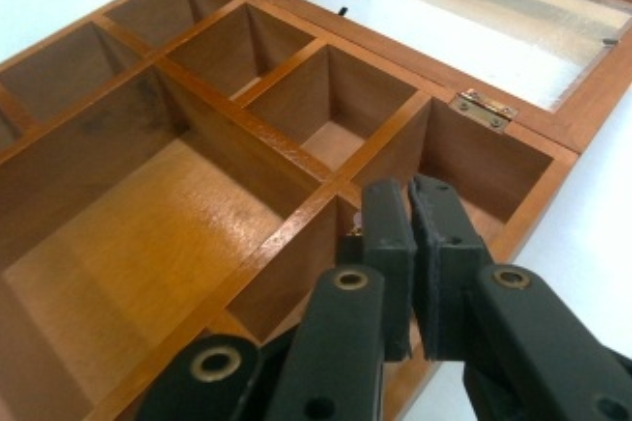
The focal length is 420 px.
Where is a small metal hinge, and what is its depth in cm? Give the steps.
Location: (493, 114)
Edges: (457, 95), (509, 121)
Size in the image = sqrt((509 - 457)**2 + (121 - 95)**2) = 58 px
Actual size ~ 2.5 cm
Depth = focal length * actual size / size in the image = 420 * 2.5 / 58 = 18.1 cm
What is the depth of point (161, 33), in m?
0.270
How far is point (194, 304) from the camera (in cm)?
18.9
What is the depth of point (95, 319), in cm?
18.7
